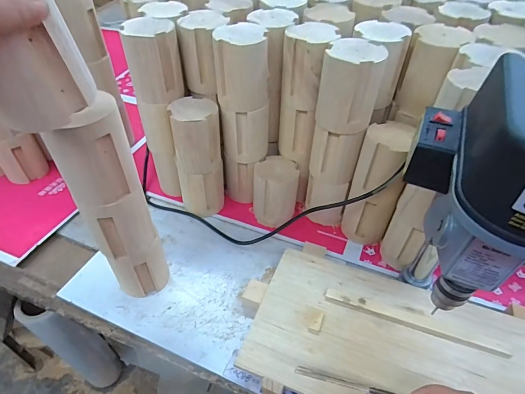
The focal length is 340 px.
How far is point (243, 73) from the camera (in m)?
0.480
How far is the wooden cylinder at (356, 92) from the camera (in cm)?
47.7
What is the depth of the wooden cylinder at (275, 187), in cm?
62.7
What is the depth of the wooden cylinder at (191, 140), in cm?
57.7
